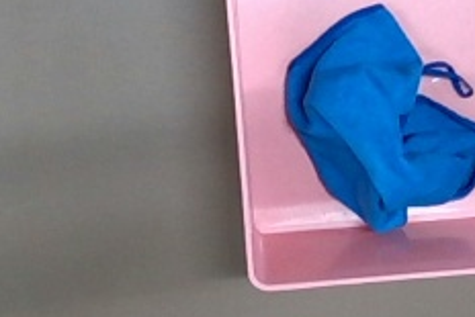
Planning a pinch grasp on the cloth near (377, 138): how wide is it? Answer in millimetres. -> Somewhere near 132 mm.
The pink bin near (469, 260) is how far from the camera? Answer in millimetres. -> The depth is 553 mm.
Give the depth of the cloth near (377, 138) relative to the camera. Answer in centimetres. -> Its depth is about 55.3 cm.
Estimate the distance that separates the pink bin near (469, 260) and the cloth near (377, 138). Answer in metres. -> Around 0.108 m.
